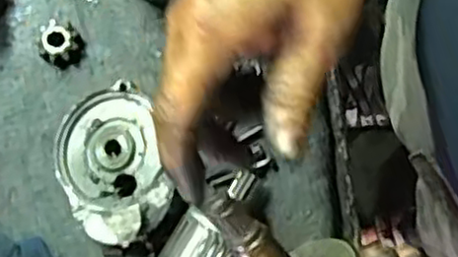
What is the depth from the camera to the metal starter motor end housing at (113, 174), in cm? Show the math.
Opposite edges: (89, 95), (131, 246)
Physical span parallel to the image plane ≈ 11.6 cm
Apparent span = √((131 - 89)² + (246 - 95)²) = 157 px
Focal length ≈ 700 px
Depth = focal length · physical span / apparent span = 700 · 11.6 / 157 = 51.7 cm
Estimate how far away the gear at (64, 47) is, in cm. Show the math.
Opposite edges: (61, 24), (62, 70)
Physical span parallel to the image plane ≈ 3.6 cm
Apparent span = √((62 - 61)² + (70 - 24)²) = 46 px
Depth = focal length · physical span / apparent span = 700 · 3.6 / 46 = 54.8 cm
